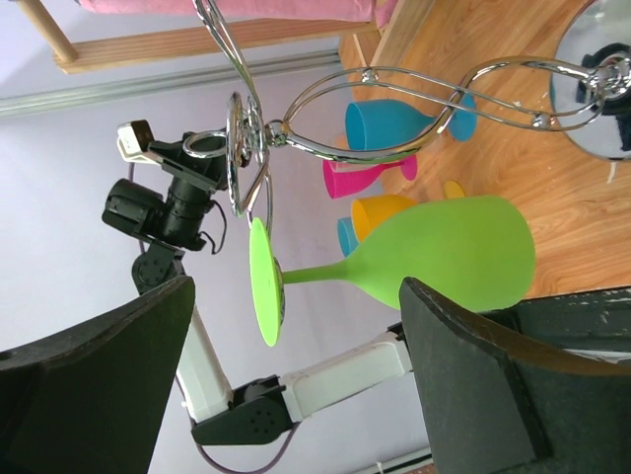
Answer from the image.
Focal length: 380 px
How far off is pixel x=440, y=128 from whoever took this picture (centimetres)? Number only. 26.9
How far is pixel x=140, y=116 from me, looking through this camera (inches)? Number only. 38.2
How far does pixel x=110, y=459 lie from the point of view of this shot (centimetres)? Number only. 8.8
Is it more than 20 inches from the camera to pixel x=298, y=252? yes
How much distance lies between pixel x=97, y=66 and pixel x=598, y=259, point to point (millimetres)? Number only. 769
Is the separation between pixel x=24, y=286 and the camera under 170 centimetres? yes
